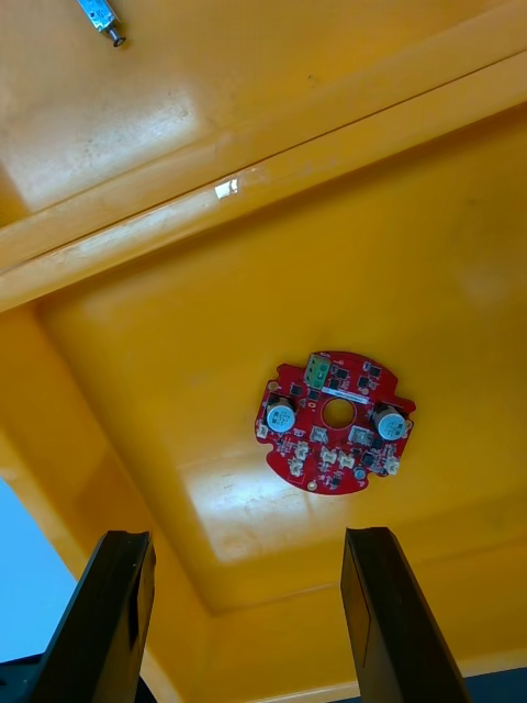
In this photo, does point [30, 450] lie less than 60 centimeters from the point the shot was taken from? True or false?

true

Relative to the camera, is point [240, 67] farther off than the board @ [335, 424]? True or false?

false

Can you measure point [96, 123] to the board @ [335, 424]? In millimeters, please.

approx. 211 millimeters

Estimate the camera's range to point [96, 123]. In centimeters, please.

approx. 21.7 centimeters

